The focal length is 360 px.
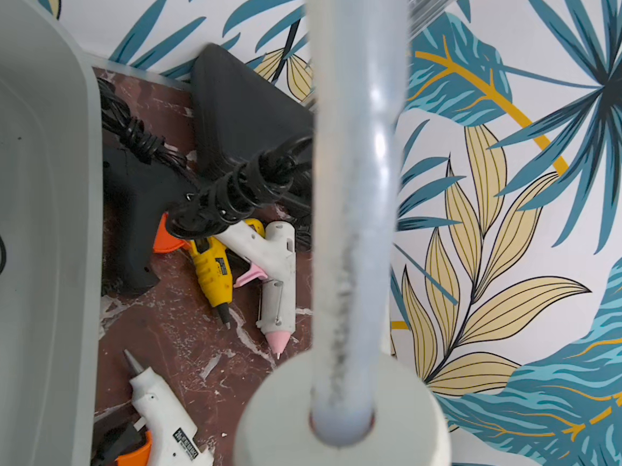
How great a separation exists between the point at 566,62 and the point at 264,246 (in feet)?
1.632

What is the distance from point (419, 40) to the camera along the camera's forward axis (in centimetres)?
64.4

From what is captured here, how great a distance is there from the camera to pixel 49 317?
10.69 inches

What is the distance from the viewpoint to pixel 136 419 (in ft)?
1.051

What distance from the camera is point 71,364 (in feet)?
0.772

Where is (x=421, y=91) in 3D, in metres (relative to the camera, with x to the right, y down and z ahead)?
(0.198, -0.232, 0.645)

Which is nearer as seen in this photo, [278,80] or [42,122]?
[42,122]

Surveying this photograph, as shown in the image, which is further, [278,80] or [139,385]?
[278,80]

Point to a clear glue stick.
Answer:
(353,167)

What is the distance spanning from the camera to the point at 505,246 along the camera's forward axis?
57.1cm

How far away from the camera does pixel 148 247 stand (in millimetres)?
370

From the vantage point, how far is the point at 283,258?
471 mm

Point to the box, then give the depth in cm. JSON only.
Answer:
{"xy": [68, 279], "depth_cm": 27.0}

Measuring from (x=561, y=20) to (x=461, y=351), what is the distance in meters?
0.509

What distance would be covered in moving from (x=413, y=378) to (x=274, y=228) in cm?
43.0

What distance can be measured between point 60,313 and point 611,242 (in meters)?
0.647

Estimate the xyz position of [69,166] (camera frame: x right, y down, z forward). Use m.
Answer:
(-0.189, -0.047, 0.311)

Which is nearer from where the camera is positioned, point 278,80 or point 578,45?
point 578,45

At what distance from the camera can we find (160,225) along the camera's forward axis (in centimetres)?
39.9
